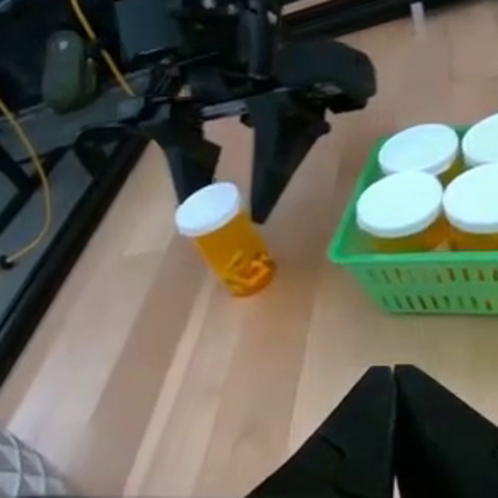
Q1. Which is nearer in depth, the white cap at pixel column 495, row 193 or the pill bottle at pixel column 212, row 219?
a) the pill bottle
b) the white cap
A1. b

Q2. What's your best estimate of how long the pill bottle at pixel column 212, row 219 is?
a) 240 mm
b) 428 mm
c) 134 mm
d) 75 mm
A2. d

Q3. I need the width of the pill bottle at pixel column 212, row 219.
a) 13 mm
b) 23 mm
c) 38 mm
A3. c

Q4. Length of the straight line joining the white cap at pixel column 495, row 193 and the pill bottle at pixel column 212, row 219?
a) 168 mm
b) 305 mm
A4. a

